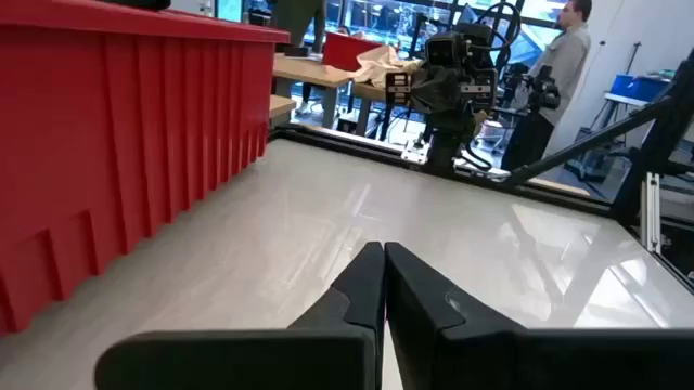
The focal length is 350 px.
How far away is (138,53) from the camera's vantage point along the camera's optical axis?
0.27 meters

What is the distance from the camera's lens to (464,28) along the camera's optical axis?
0.59 metres

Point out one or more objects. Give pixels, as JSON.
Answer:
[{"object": "person", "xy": [558, 65]}]

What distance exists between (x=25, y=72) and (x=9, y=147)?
43 mm

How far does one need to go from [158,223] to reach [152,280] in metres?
0.06

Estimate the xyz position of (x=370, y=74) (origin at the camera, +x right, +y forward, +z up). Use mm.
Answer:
(120, 2071, 737)

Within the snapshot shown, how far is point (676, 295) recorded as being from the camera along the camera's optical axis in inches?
18.39

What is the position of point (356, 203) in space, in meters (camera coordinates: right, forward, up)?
(0.010, 0.567, -0.007)

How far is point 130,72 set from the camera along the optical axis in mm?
265

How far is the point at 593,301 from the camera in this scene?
0.42 m

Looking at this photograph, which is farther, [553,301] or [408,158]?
[408,158]

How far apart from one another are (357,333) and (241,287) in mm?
328

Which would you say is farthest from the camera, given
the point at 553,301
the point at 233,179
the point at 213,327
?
the point at 233,179

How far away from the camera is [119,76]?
0.26 metres

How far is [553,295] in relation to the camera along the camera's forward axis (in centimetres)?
41.6

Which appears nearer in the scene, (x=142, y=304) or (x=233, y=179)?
(x=142, y=304)

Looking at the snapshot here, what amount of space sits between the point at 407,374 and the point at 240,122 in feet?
1.51

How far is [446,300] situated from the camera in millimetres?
68
